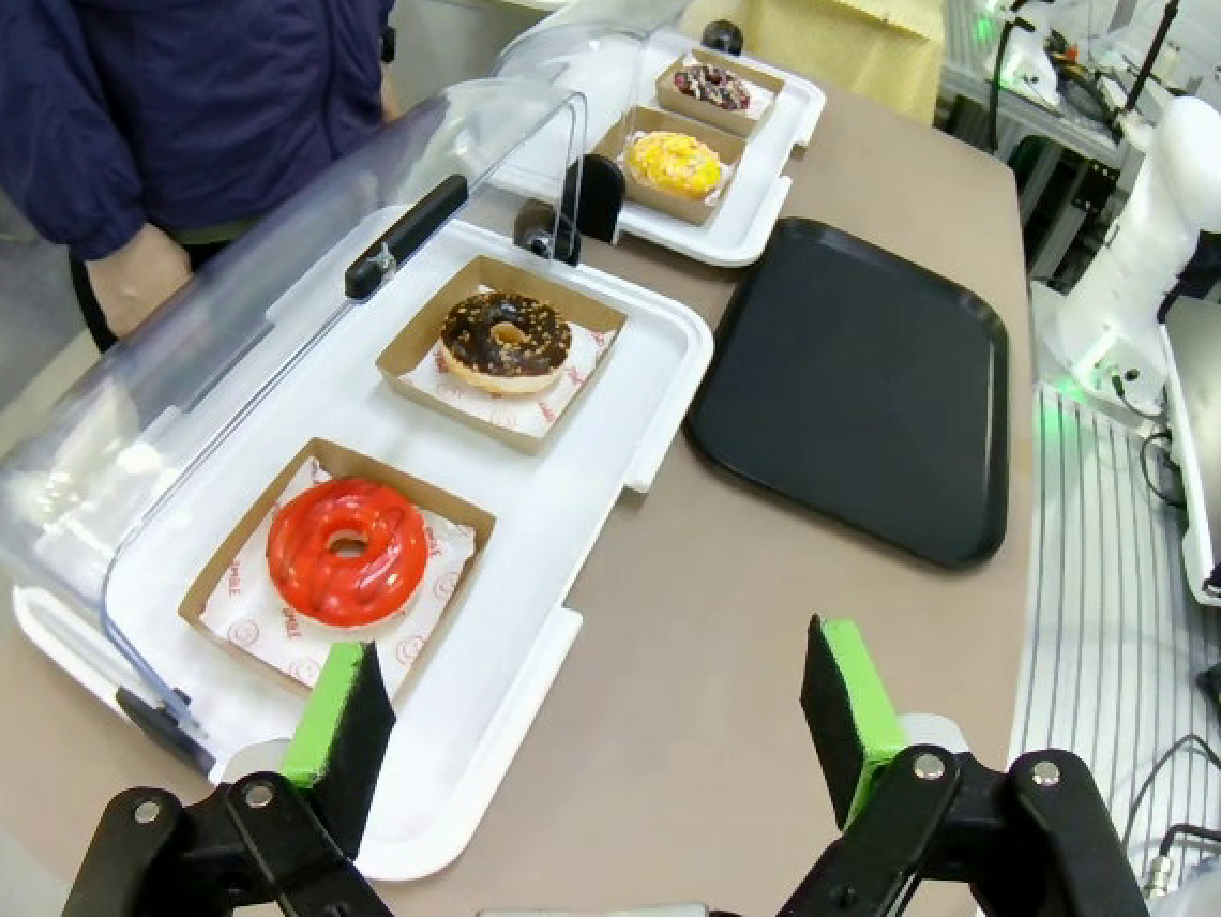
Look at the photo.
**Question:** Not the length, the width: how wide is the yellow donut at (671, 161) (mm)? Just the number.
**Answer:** 93

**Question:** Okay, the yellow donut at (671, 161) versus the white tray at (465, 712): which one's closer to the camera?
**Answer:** white tray

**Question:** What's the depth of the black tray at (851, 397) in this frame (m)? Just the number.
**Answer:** 0.595

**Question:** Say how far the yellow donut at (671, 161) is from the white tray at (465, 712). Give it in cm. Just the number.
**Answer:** 54.6

